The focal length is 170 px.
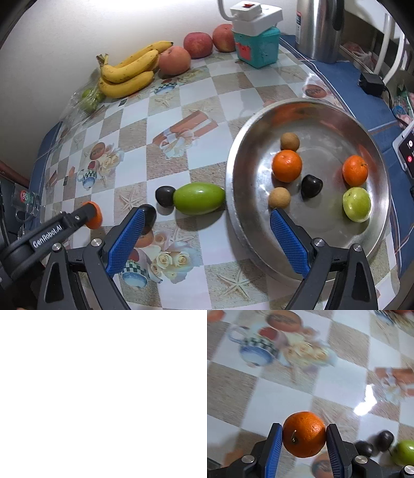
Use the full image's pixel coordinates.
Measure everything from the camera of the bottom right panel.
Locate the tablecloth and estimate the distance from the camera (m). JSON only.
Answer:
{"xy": [223, 383], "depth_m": 0.173}

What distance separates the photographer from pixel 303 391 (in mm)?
194

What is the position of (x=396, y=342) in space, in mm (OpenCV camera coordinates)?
(156, -90, 260)

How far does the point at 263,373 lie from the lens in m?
0.189

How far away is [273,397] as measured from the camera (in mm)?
183

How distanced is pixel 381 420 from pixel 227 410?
0.192 meters

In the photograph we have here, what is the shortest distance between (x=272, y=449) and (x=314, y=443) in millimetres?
41

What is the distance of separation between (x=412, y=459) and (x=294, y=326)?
0.240 m

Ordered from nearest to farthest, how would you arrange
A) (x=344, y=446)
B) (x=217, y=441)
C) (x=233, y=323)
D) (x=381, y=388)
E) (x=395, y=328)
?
(x=344, y=446)
(x=217, y=441)
(x=233, y=323)
(x=381, y=388)
(x=395, y=328)

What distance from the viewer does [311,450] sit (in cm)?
11.9

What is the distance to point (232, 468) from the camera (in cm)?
6.5

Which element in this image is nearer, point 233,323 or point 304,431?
point 304,431

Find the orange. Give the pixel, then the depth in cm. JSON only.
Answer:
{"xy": [304, 434], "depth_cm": 11.4}

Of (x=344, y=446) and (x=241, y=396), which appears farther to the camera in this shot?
(x=241, y=396)

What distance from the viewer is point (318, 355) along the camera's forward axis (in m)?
0.212

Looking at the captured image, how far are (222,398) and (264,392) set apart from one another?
4.9 centimetres

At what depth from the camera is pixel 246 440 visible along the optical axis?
0.162 m

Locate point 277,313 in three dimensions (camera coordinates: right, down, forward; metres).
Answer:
(-0.048, -0.116, 0.217)

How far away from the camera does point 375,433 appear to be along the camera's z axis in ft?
0.660
